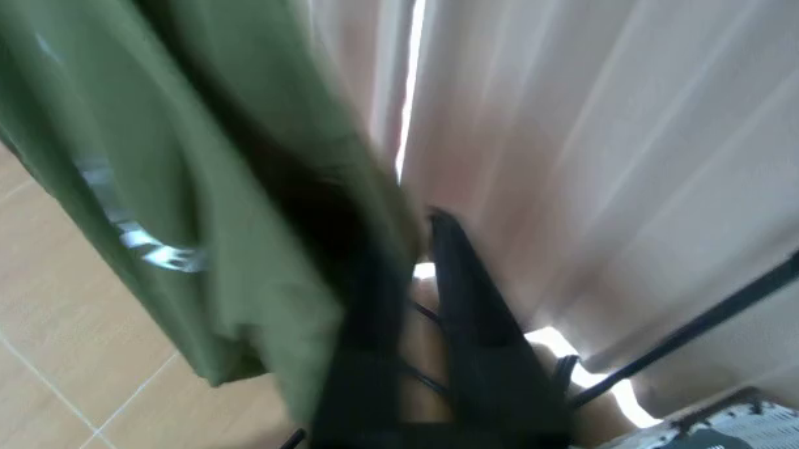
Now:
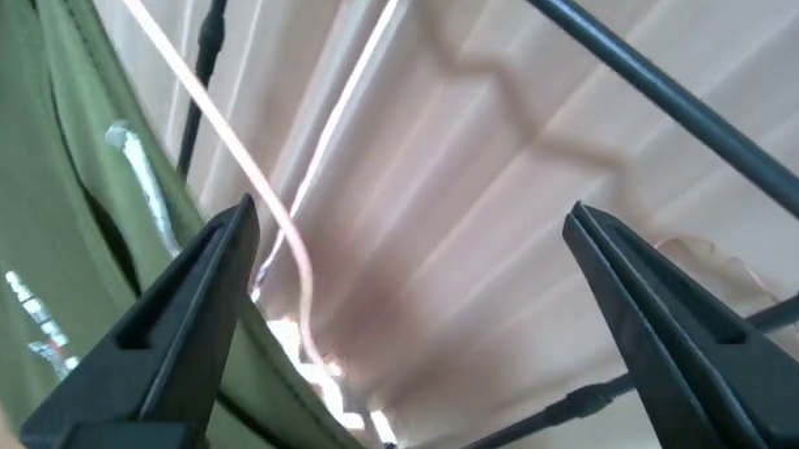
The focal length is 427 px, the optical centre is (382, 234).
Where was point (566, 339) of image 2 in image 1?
[781, 175]
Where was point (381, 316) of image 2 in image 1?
[526, 223]
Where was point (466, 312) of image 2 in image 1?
[628, 185]
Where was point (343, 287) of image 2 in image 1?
[476, 205]
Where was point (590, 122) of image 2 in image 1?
out of view
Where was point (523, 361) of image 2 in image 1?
[720, 222]
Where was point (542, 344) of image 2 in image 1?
[743, 193]
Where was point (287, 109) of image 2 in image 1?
[363, 30]
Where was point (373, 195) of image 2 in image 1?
[482, 89]
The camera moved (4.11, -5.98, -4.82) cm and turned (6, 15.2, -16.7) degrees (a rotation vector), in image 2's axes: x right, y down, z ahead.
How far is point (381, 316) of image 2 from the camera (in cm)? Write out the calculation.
Match in image 1: (526, 223)
Lens distortion: small
Corrected for the turn = (526, 223) rotated by (-6, -15.2, 16.7) degrees = (401, 291)
Disparity in y = 291 - 316 = -25 px
Pixels from centre = 291 - 234 = 57 px
Depth = (focal length * move down - pixels from centre * move ahead) / disparity = (427 * (-5.98) - 57 * (-4.82)) / (-25) = (-2553.46 - (-274.74)) / (-25) = -2278.72 / (-25) = 91.1 cm
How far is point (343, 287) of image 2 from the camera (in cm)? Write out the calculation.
Match in image 1: (476, 205)
Lens distortion: small
Corrected for the turn = (476, 205) rotated by (-6, -15.2, 16.7) degrees = (361, 261)
Disparity in y = 261 - 287 = -26 px
Pixels from centre = 261 - 234 = 27 px
Depth = (focal length * move down - pixels from centre * move ahead) / disparity = (427 * (-5.98) - 27 * (-4.82)) / (-26) = (-2553.46 - (-130.14)) / (-26) = -2423.32 / (-26) = 93.2 cm
